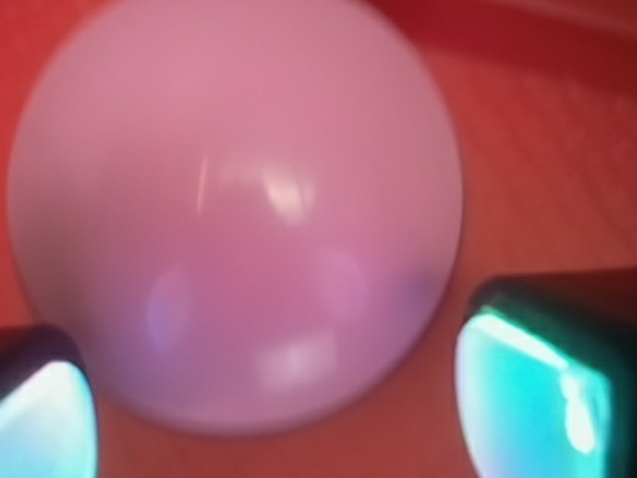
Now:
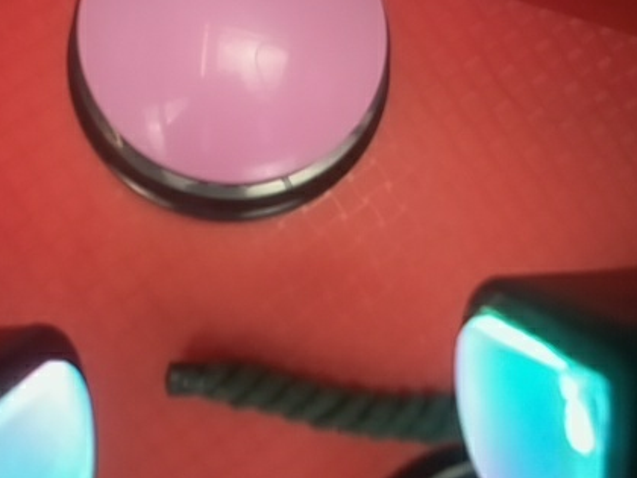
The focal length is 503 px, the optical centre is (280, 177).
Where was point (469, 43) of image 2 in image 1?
[550, 151]
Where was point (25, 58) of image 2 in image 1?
out of view
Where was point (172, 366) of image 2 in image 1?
out of view
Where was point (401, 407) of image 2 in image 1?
out of view
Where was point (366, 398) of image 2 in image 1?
out of view
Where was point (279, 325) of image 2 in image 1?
out of view
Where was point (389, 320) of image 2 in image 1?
out of view
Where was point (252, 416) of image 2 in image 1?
out of view
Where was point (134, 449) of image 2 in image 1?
out of view
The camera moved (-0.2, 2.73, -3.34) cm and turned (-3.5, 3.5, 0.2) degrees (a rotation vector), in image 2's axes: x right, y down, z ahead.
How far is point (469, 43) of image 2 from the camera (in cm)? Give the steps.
In image 1: (550, 151)
Lens distortion: small
With the camera's turn undone = (550, 151) rotated by (3.5, -3.5, -0.2) degrees = (513, 120)
Parallax in y = 120 − 43 = 77 px
Pixels from centre = 120 − 177 = -57 px
Depth = (focal length × move down − pixels from centre × move ahead) / parallax = (503 × 2.73 − (-57) × (-3.34)) / 77 = (1373.19 − 190.38) / 77 = 1182.81 / 77 = 15.4 cm
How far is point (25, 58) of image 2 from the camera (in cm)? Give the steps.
In image 1: out of view, so can't triangulate
Depth by eye ≈ 13.5 cm
